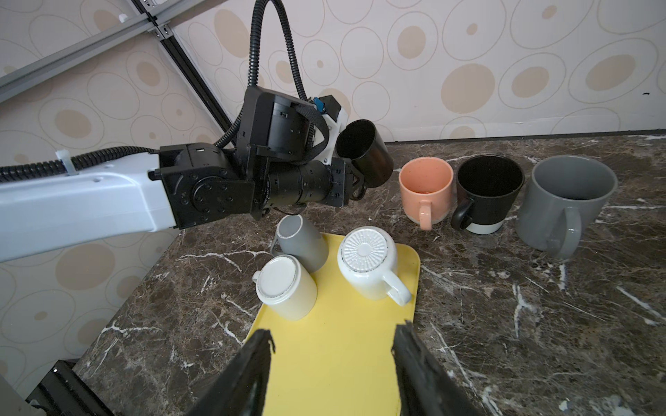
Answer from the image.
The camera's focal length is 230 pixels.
(1) what depth is pixel x=433, y=131 at
Solution: 61.7 cm
(2) What's the camera depth reading for pixel x=100, y=376?
Solution: 47.6 cm
(3) What's the depth of pixel x=480, y=41 in this frame?
Solution: 45.1 cm
(4) Is pixel x=242, y=395 more in the foreground than pixel x=119, y=35? Yes or no?
Solution: Yes
(5) Judging from the image, how far is pixel x=242, y=395 from pixel x=100, y=376?
Solution: 66.9 cm
